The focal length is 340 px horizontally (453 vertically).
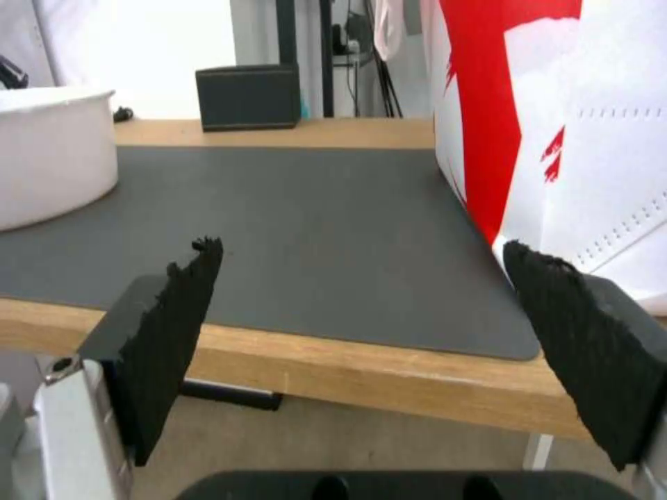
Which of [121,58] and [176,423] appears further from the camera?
[176,423]

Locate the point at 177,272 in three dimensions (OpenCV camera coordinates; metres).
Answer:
(-0.047, 0.004, 0.100)

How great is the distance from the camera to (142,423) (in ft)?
0.26

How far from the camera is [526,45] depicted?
187 mm

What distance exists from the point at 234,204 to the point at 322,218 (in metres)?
0.11

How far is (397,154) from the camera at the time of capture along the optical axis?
51.7cm

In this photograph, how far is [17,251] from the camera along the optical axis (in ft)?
1.05

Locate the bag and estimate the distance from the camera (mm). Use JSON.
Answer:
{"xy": [555, 139], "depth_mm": 189}

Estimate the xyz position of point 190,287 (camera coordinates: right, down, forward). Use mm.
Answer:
(-46, 8, 106)

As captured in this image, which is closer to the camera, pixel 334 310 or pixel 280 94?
pixel 334 310

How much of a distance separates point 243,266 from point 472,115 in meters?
0.19

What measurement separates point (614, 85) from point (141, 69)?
101.0 centimetres

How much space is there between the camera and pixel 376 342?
0.664 ft

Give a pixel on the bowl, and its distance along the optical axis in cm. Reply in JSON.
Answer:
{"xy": [49, 153], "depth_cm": 34.7}

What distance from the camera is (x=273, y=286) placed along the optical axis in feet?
0.83

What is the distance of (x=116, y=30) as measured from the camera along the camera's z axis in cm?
86.3

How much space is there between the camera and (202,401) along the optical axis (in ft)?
4.18

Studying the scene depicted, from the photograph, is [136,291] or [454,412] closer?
[136,291]

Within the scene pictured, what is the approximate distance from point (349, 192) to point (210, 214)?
156mm
